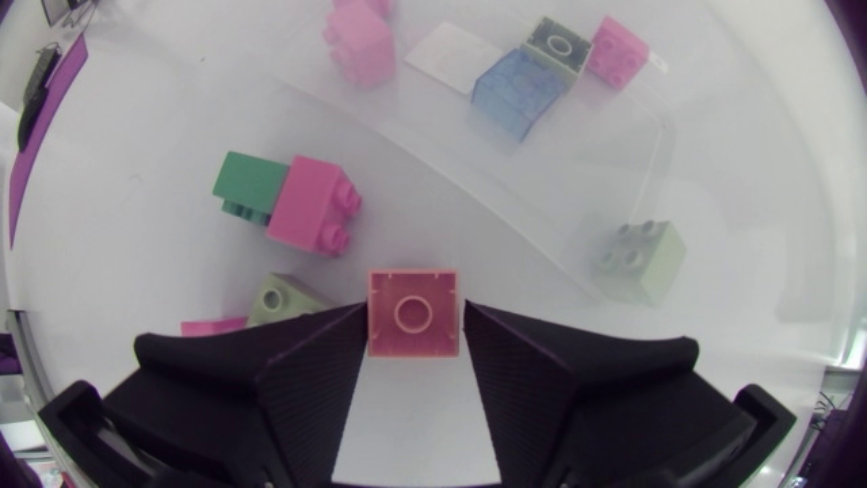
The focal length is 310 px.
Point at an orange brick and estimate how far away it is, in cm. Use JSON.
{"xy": [413, 311], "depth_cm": 11.9}
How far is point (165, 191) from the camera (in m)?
0.13
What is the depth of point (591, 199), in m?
0.13
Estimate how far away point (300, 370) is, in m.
0.06
